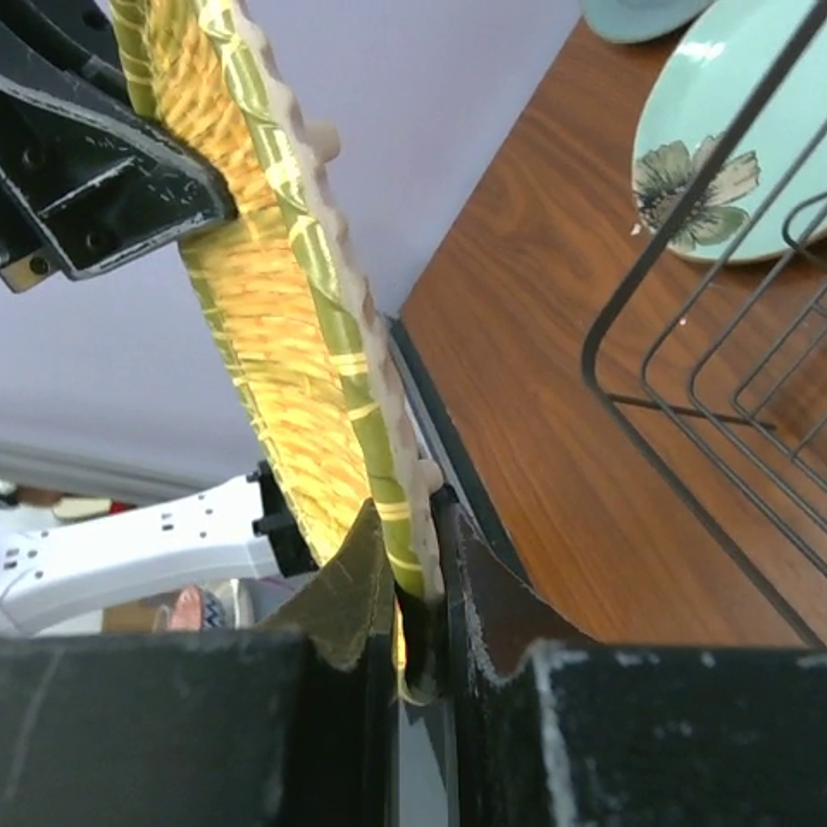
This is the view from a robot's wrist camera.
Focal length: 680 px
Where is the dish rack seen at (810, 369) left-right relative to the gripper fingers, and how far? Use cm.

right by 19.5 centimeters

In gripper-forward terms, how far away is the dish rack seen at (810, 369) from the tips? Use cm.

16.0 centimeters

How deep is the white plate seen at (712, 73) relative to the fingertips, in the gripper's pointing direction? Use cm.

36.2 centimeters

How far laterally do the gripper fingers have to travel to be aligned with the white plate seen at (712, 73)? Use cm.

right by 17.9 centimeters

